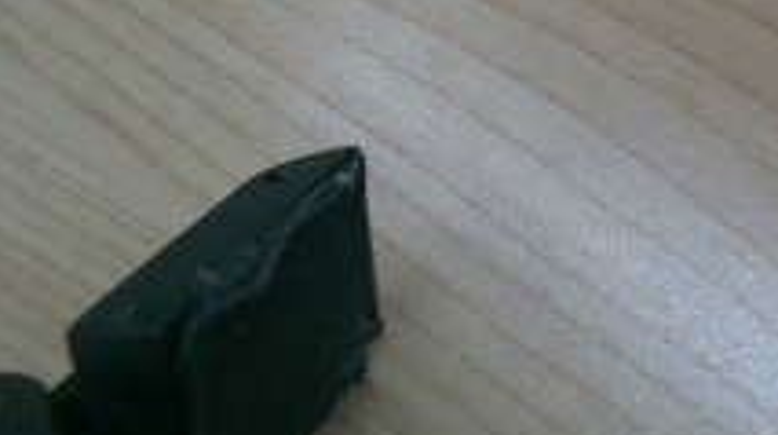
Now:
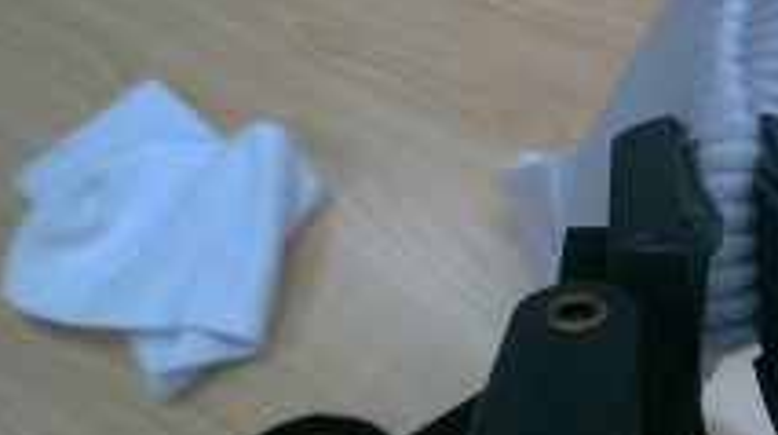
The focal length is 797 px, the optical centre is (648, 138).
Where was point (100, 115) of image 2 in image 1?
out of view
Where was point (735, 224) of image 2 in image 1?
moved
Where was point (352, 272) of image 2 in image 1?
out of view
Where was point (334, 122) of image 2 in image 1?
out of view
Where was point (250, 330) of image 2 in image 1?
out of view
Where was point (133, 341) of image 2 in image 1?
out of view
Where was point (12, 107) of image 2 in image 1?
out of view
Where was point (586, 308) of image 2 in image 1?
on the gripper
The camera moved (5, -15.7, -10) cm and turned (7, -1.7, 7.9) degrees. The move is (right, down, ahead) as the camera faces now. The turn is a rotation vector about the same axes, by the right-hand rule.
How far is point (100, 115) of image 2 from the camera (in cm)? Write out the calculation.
In image 1: out of view, so can't triangulate
Estimated depth ≈ 35.3 cm
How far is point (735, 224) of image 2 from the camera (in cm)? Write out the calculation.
In image 1: it moved, so can't triangulate
Estimated depth ≈ 10.0 cm
